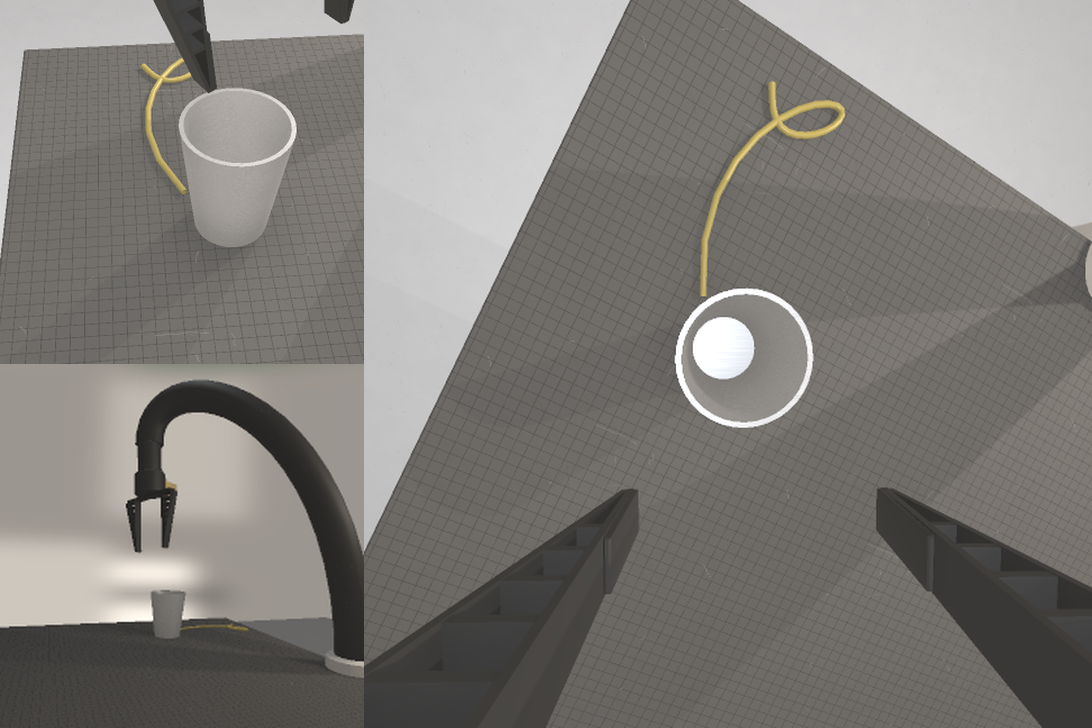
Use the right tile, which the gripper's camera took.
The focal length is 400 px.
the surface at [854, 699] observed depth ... 36 centimeters
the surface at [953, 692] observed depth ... 38 centimeters
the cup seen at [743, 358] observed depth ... 31 centimeters
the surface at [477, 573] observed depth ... 30 centimeters
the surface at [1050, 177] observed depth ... 136 centimeters
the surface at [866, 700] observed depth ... 36 centimeters
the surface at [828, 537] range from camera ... 34 centimeters
